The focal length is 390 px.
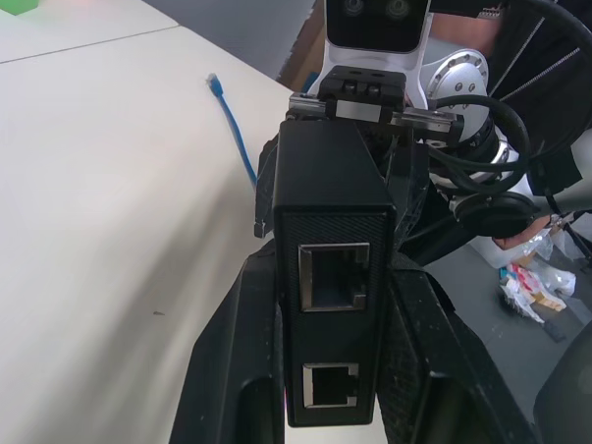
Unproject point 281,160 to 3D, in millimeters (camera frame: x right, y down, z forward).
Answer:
(-3, -14, 88)

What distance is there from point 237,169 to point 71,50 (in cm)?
20.4

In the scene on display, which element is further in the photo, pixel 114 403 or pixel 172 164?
pixel 172 164

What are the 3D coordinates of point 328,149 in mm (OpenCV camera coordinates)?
(8, -17, 93)

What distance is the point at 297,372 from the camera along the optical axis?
0.265ft

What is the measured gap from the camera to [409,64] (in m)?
0.161

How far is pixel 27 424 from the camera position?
15.1 centimetres

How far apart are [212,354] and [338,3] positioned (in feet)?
0.448

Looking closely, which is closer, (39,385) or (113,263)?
(39,385)

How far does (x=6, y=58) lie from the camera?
313mm

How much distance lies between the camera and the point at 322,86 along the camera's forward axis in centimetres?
15.0

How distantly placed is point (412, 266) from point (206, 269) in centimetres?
19.8

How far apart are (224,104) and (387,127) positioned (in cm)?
34.4

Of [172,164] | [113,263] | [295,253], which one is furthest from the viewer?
[172,164]

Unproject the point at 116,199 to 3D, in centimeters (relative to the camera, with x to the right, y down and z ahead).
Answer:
(-12.3, -1.5, 26.2)

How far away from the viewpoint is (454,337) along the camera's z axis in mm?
63

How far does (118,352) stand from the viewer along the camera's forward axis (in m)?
0.189

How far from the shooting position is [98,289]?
20.8cm

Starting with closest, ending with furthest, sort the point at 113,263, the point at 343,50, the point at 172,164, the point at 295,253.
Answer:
the point at 295,253, the point at 343,50, the point at 113,263, the point at 172,164

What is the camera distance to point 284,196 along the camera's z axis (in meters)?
0.072

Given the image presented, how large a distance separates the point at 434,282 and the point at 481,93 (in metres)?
0.248

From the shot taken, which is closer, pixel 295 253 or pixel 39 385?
pixel 295 253
